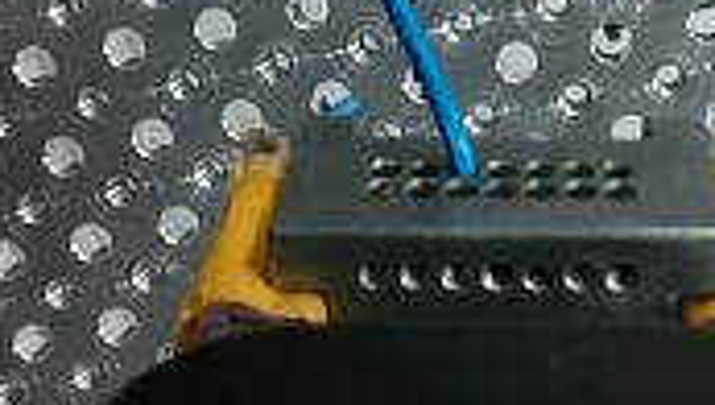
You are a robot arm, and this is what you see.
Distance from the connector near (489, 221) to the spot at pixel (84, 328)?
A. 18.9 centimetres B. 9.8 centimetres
A
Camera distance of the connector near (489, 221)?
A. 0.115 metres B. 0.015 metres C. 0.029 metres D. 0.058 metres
A
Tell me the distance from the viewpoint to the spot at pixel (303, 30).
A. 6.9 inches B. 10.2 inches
B
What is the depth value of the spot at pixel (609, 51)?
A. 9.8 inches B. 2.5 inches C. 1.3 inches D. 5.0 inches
A
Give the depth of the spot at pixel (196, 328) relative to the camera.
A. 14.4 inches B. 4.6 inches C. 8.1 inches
B
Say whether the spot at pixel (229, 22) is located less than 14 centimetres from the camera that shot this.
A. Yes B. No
B
